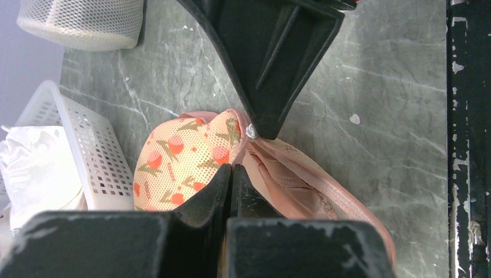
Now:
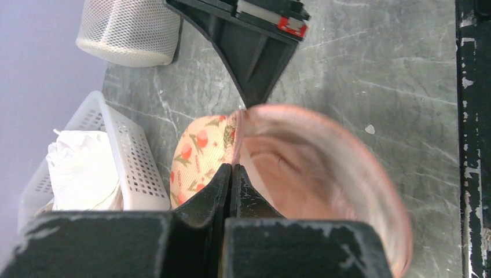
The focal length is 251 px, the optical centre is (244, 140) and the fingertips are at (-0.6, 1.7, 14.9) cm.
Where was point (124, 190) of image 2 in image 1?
[87, 194]
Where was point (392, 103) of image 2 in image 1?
[378, 91]
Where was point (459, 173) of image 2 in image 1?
[447, 165]
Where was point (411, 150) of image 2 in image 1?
[398, 141]
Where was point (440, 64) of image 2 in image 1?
[430, 47]
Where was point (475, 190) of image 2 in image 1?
[464, 182]
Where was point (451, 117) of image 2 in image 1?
[440, 105]
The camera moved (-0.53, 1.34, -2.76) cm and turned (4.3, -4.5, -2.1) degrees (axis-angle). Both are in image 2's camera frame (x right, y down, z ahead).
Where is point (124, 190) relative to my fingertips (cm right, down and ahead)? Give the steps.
Match in image 1: (87, 194)
Lens distortion: small
Without the rotation = (87, 194) rotated by (-4.3, 4.5, 2.1) degrees = (109, 206)
Shift in y = 206 - 190 = 16 px
Pixels from centre = 206 - 140 = 66 px
Depth = (focal length * move down - pixels from centre * move ahead) / shift = (251 * 1.34 - 66 * (-2.76)) / 16 = (336.34 - (-182.16)) / 16 = 518.5 / 16 = 32.4 cm
Right of the camera ≈ -15.7 cm
Down from the camera ≈ 6.5 cm
Offset = (right, down, depth) - fingertips = (-15.7, 6.5, 32.4) - (-0.6, 1.7, 14.9) = (-15.1, 4.8, 17.5) cm
Would the fingertips close on that exact spot? no
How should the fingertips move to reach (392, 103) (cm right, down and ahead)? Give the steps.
Match in image 1: (378, 91)
Lens distortion: small
Without the rotation = (378, 91) rotated by (-4.3, 4.5, 2.1) degrees = (404, 114)
Shift in x = 404 - 392 = 12 px
Pixels from centre = 404 - 244 = 160 px
Depth = (focal length * move right - pixels from centre * move ahead) / shift = (251 * (-0.53) - 160 * (-2.76)) / 12 = (-133.03 - (-441.6)) / 12 = 308.57 / 12 = 25.7 cm
Right of the camera = (x - centre x) * depth / focal length = (392 - 244) * 25.7 / 251 = 15.2 cm
Down from the camera = (y - centre y) * depth / focal length = (103 - 140) * 25.7 / 251 = -3.8 cm
Offset = (right, down, depth) - fingertips = (15.2, -3.8, 25.7) - (-0.6, 1.7, 14.9) = (15.8, -5.5, 10.8) cm
Would the fingertips close on that exact spot? no
